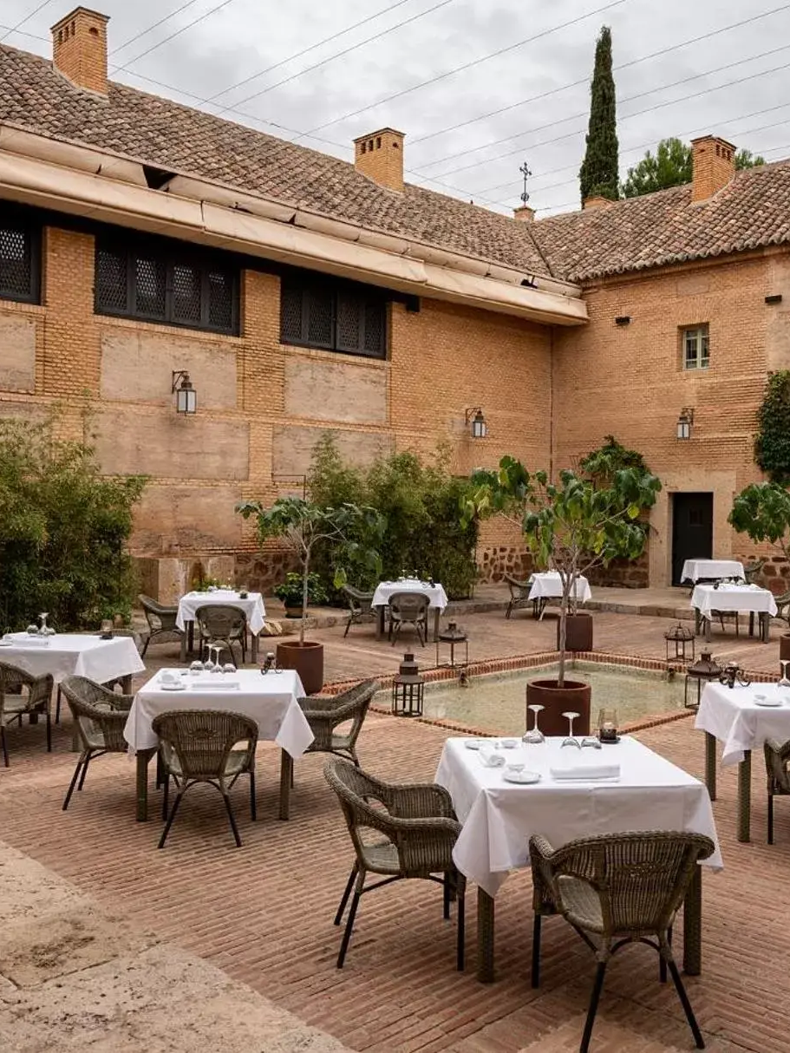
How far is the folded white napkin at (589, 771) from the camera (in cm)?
432.4
